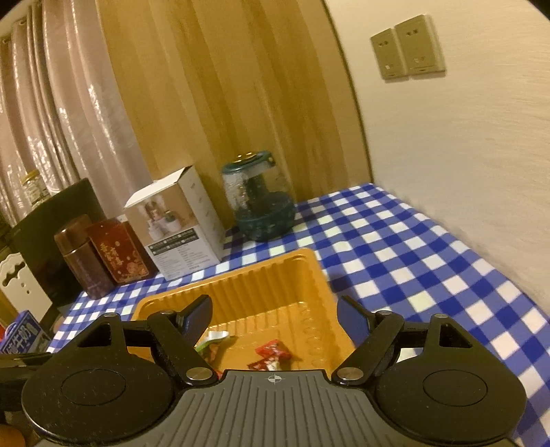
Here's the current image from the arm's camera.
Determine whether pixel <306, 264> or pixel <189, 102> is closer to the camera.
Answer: pixel <306, 264>
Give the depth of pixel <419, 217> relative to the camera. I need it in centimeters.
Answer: about 41.1 cm
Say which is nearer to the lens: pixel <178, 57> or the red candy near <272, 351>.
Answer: the red candy near <272, 351>
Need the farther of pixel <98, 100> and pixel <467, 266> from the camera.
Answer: pixel <98, 100>
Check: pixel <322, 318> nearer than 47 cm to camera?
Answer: yes
